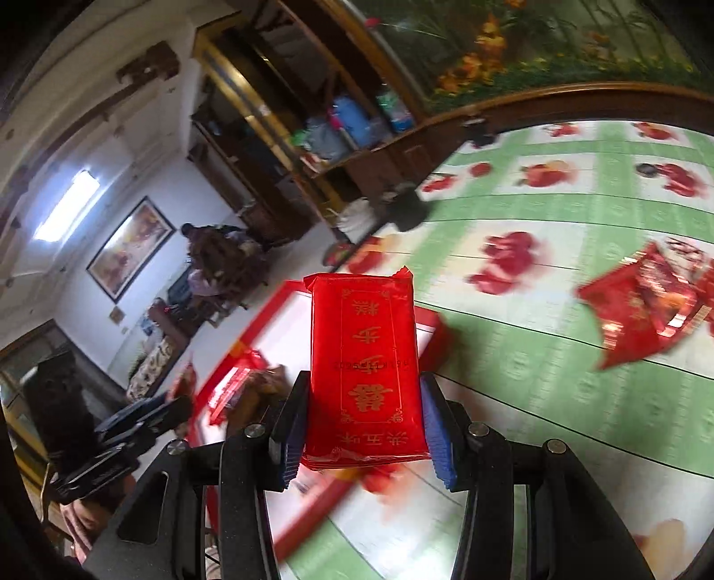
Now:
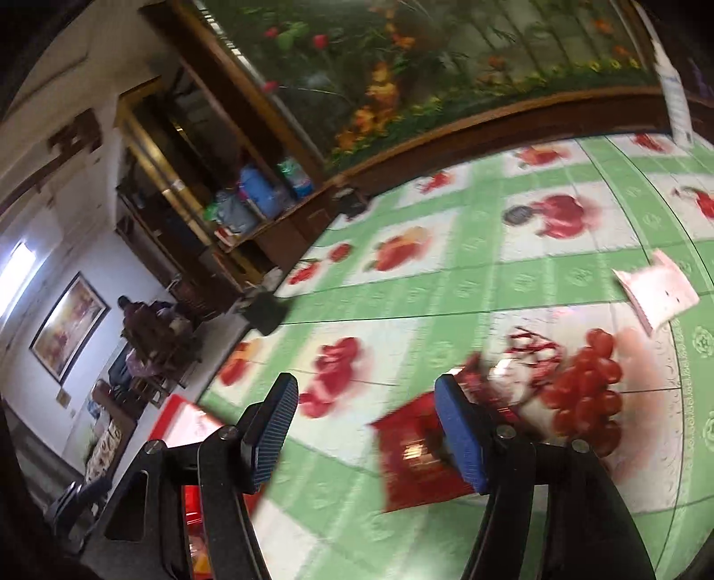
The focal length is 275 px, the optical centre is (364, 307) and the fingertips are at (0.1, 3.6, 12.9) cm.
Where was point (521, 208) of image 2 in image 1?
[648, 165]
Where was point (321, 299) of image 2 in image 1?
[471, 202]
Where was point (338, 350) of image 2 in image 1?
[509, 240]
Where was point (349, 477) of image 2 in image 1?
[549, 343]
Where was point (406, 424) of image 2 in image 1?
[624, 282]
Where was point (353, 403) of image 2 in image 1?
[539, 282]
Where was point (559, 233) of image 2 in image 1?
[678, 190]
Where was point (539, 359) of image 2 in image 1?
[691, 257]
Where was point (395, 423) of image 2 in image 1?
[614, 280]
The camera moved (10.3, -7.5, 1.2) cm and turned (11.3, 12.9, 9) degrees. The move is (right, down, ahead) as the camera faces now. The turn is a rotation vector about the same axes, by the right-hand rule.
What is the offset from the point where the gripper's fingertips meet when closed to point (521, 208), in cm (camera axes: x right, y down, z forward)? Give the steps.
Same point in image 1: (648, 165)
Lens distortion: too large to triangulate
Depth ≈ 25.9 cm
Right of the camera ≈ 17.7 cm
Down from the camera ≈ -11.2 cm
Offset = (right, down, depth) - fingertips = (17.7, -11.2, 25.9) - (0.1, 3.6, 12.9) = (17.6, -14.8, 13.0) cm
Between the fingers? no
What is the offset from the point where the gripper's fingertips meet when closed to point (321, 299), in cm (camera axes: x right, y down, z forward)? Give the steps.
Same point in image 1: (471, 202)
Lens distortion: too large to triangulate
Depth ≈ 36.7 cm
Right of the camera = (x - centre x) · depth / focal length = (321 - 364) · 36.7 / 275 = -5.7 cm
Down from the camera = (y - centre y) · depth / focal length = (299 - 307) · 36.7 / 275 = -1.1 cm
Offset = (right, down, depth) - fingertips = (-5.7, -1.1, 36.7) - (0.1, 3.6, 12.9) = (-5.8, -4.7, 23.8) cm
Between the fingers? no
